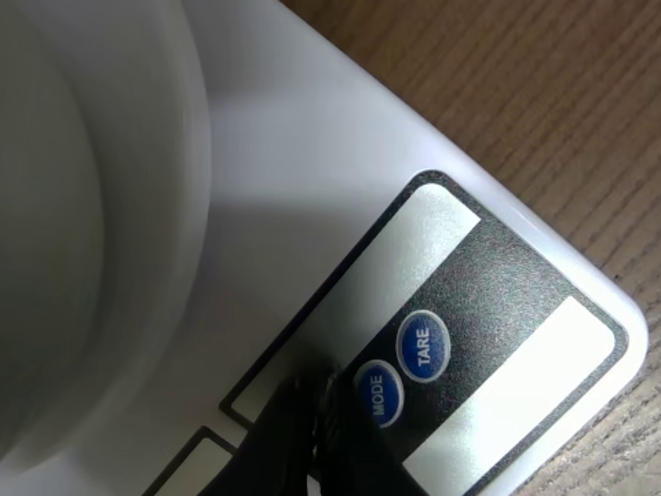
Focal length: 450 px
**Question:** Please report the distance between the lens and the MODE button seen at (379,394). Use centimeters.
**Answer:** 9.4 centimeters

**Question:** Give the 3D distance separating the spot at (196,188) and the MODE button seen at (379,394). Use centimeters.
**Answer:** 5.6 centimeters

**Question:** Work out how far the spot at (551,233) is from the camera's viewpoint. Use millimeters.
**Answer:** 88 millimeters

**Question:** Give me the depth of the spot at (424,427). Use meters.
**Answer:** 0.095 meters

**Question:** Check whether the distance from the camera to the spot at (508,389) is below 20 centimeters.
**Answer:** Yep

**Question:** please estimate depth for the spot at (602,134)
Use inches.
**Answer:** 4.0 inches

